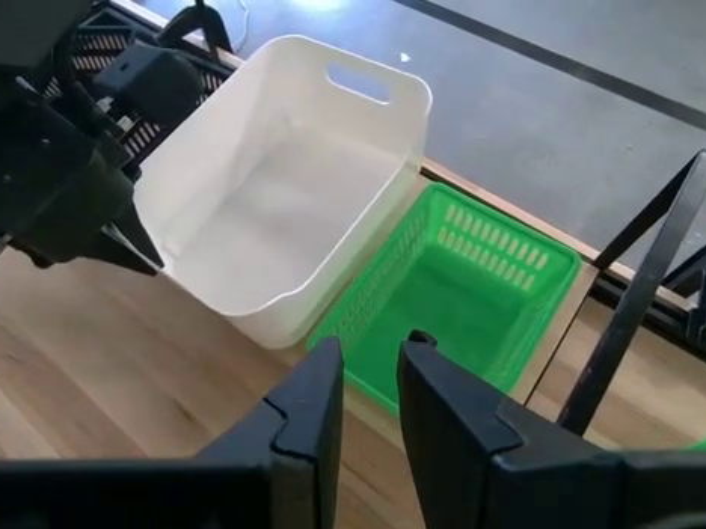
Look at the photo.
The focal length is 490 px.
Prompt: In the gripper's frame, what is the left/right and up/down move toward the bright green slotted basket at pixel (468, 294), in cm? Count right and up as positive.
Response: 10.3, -9.8

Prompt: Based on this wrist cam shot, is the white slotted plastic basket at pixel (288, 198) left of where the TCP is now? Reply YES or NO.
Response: YES

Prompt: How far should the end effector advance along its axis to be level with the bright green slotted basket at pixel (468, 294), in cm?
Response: 26.6

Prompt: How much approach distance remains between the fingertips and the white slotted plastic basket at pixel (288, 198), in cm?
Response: 34.2

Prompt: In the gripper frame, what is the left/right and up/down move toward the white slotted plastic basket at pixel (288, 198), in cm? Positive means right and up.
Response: -4.4, -3.6

